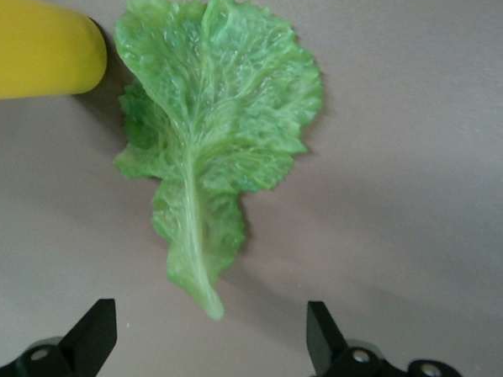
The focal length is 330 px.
Query: If a divider is placed between the green lettuce leaf @ <218, 104> and the yellow bottle @ <30, 47>, on which side of it in the image does the yellow bottle @ <30, 47> end up, left or right?
Result: Left
Query: Is the yellow bottle @ <30, 47>'s pixel column index in the image lower than the green lettuce leaf @ <218, 104>'s?
Result: Yes
Query: Once the picture is rotated 180 degrees, which would have the smaller top-origin y pixel value, the yellow bottle @ <30, 47> or the green lettuce leaf @ <218, 104>?
Result: The green lettuce leaf
Query: Sorting the yellow bottle @ <30, 47> and the green lettuce leaf @ <218, 104> by pixel row counted from the top, smallest first, which ends up first in the list: the green lettuce leaf @ <218, 104> or the yellow bottle @ <30, 47>?
Result: The yellow bottle
